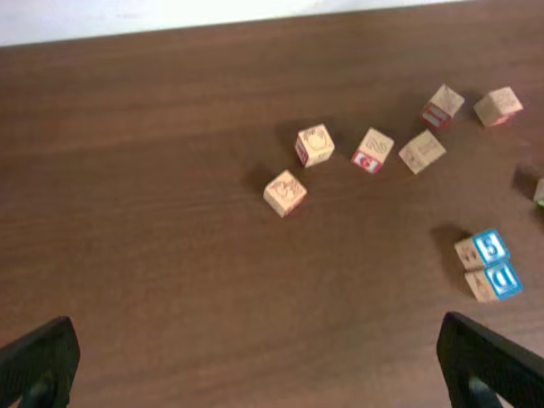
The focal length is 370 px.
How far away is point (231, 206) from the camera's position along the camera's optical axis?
38.9 cm

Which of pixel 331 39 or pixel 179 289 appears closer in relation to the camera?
pixel 179 289

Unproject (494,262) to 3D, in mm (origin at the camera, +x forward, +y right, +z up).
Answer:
(365, 218, -57)

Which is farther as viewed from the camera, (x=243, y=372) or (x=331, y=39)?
(x=331, y=39)

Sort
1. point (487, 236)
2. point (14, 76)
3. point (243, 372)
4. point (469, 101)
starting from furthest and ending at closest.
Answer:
point (469, 101) → point (14, 76) → point (487, 236) → point (243, 372)

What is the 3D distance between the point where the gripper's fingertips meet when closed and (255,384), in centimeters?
27.6

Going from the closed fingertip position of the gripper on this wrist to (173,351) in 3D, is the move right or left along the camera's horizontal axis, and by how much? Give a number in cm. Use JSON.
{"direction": "left", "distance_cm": 8.8}

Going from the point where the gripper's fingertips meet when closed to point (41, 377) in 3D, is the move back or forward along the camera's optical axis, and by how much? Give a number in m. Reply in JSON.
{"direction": "back", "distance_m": 0.017}

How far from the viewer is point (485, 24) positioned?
50.5 centimetres

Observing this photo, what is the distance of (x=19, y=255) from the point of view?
13.87 inches

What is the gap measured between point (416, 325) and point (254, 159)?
24.0 cm

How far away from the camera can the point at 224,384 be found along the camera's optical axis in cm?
33.4

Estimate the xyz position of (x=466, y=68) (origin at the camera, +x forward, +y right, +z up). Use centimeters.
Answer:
(47.7, 25.0, 17.4)

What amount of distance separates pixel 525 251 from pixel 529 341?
3.71 inches

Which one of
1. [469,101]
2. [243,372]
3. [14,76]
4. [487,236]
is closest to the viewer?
[243,372]

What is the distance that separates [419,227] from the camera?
1.320ft

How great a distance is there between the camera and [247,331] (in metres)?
0.351

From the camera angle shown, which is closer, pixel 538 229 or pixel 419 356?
pixel 419 356

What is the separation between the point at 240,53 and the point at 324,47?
0.351 feet

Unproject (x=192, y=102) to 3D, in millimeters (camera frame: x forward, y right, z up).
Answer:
(424, -93, 118)

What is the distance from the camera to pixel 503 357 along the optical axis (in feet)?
0.243

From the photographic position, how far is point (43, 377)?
0.079 metres

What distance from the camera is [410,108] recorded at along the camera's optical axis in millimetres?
450

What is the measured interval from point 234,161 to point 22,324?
0.851 feet

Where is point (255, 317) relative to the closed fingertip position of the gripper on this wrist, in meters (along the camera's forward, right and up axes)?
(0.261, -0.012, -0.076)

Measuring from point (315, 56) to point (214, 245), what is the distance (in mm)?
268

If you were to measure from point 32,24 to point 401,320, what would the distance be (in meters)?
0.513
